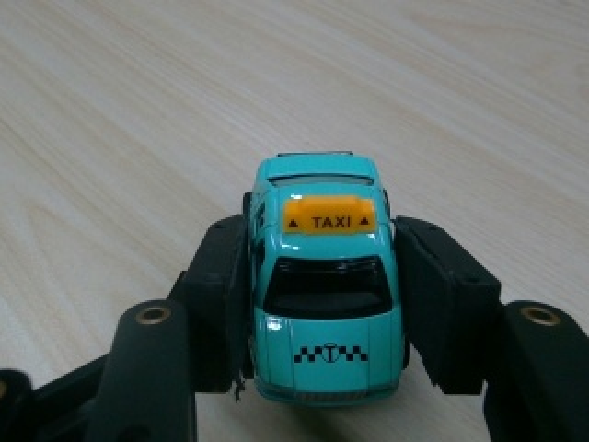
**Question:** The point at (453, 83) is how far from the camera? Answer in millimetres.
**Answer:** 168 mm.

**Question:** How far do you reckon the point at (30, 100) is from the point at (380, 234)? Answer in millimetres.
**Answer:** 159 mm.

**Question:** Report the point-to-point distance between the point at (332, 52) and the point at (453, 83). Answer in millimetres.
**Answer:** 53 mm.

